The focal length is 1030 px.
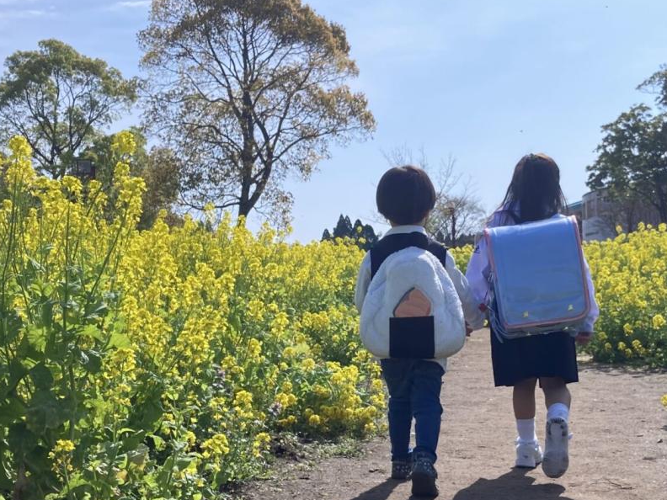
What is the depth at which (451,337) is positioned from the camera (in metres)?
4.91

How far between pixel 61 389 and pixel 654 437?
424 centimetres

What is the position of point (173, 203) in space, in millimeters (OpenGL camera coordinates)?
(-4276, 1229, -28612)

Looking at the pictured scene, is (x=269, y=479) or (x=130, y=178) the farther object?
(x=269, y=479)

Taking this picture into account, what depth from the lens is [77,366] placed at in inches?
141

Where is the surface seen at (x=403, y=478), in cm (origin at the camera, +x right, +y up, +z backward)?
(37, -119, -530)

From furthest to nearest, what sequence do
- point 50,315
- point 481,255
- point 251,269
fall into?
point 251,269
point 481,255
point 50,315

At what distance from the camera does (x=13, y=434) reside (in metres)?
3.60

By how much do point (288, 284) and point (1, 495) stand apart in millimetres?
5972

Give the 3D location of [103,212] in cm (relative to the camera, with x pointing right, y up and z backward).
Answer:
(-107, 17, -501)

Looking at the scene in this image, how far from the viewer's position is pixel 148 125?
2999cm

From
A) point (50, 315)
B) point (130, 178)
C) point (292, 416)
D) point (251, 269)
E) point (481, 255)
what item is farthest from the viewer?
point (251, 269)

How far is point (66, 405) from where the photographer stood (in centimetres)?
353

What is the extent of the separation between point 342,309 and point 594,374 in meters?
2.67

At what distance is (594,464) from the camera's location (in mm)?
5722

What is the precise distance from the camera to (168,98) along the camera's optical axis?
1168 inches

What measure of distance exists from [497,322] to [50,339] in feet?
7.79

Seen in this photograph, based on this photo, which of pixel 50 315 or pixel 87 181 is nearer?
pixel 50 315

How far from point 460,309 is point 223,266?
3.24m

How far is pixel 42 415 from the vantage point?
3.51 meters

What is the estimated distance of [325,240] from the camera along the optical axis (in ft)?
54.8

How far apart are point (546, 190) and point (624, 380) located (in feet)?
15.1

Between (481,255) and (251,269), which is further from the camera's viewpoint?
(251,269)
